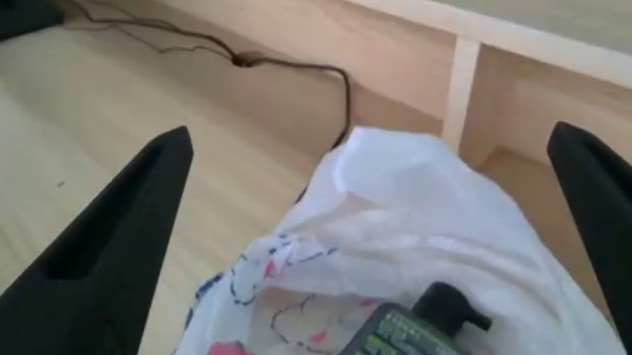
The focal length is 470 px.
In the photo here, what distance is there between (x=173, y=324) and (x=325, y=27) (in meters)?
0.37

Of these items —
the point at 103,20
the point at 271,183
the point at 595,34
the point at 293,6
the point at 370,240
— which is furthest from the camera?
the point at 103,20

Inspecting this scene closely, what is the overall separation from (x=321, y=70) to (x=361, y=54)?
0.247ft

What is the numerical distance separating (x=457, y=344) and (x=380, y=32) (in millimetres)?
338

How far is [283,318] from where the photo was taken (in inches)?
12.93

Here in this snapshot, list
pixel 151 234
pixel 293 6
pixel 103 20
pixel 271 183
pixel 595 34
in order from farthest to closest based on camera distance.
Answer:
pixel 103 20 > pixel 293 6 > pixel 271 183 > pixel 595 34 > pixel 151 234

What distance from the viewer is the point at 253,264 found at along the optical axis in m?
0.31

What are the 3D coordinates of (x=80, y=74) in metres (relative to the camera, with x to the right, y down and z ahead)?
(-0.309, -0.136, 0.619)

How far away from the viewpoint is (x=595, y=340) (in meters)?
0.22

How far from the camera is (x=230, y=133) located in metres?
0.51

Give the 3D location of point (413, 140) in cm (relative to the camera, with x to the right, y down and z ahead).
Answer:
(5.7, -2.2, 27.1)

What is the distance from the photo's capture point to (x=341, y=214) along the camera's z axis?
1.049 ft

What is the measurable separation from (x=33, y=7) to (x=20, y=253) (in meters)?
0.54

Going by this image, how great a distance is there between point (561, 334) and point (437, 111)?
0.30 meters

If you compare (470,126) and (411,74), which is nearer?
(470,126)

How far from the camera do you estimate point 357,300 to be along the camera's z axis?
1.078 feet

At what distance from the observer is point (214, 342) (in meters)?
0.26

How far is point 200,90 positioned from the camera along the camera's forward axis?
58.3 centimetres

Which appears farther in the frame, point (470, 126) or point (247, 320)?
point (470, 126)

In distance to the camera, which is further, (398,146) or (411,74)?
(411,74)

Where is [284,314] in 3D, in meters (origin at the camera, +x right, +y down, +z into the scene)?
(-0.022, 0.096, 0.330)

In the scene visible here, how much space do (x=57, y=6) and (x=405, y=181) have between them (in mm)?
774

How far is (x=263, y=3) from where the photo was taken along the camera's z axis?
602mm
